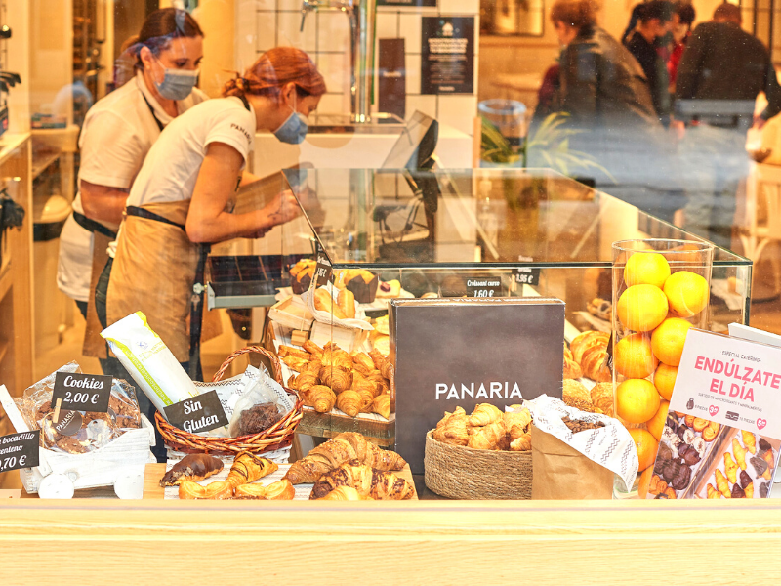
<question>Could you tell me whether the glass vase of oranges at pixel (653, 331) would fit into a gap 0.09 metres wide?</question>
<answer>nope</answer>
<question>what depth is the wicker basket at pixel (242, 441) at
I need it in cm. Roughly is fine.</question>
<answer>About 209 centimetres.</answer>
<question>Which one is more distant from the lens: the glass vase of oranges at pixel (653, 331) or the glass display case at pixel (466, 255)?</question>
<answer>The glass display case is farther.</answer>
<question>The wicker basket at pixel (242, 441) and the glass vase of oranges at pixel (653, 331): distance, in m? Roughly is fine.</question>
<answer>That's roughly 0.69 metres.</answer>
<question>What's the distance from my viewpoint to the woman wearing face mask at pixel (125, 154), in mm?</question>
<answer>Estimated at 3530 millimetres.</answer>
